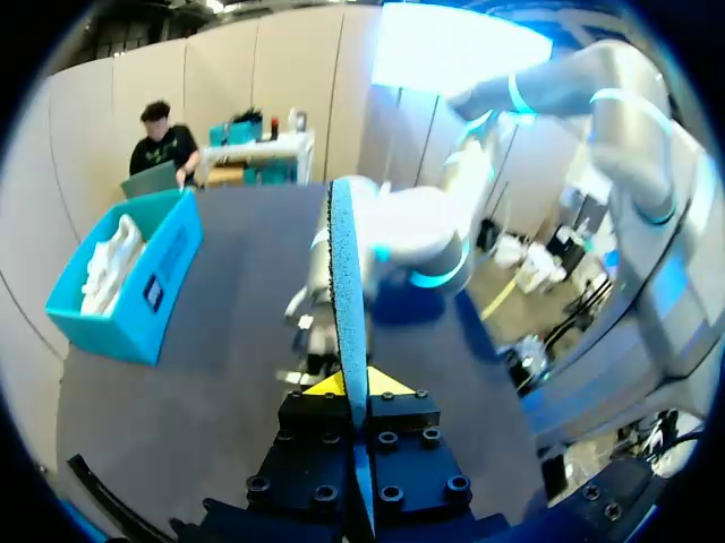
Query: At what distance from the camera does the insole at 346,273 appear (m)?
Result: Somewhere near 0.076 m.
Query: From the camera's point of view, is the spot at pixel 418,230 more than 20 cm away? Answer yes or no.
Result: yes
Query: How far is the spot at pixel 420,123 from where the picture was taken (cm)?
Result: 159.6 cm.
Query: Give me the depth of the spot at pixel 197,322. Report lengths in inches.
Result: Roughly 14.3 in.
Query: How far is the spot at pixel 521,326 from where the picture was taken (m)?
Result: It's roughly 1.489 m from the lens.
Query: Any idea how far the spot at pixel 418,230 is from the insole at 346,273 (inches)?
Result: My estimate is 9.1 in.
